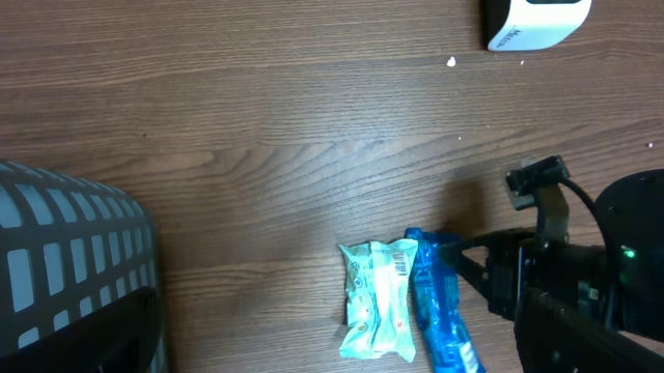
[request] Estimate depth: the blue packet at <434, 281>. Measure in inches. Digits only.
[reply] 14.0
[request] How far must I translate sideways so my jaws align with the teal packet at <379, 262>, in inches? Digits only. Count right as positive.
[reply] +1.9
[request] From the jaws, how far left or right is the blue packet at <434, 281>, in inches? Digits only. Count right as positive.
[reply] +4.2
